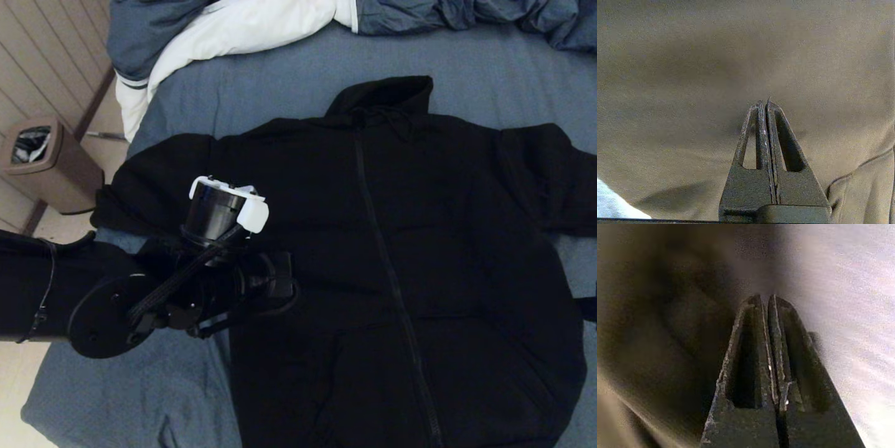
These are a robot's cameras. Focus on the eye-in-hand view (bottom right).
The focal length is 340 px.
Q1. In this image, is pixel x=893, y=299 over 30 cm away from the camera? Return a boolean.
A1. false

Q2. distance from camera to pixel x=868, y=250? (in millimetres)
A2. It's roughly 120 mm from the lens.

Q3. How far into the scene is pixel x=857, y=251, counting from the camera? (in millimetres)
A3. I'd say 122 mm.

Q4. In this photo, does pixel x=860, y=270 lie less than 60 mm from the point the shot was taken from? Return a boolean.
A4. false

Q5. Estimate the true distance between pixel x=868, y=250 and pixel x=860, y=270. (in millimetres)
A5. Roughly 8 mm.

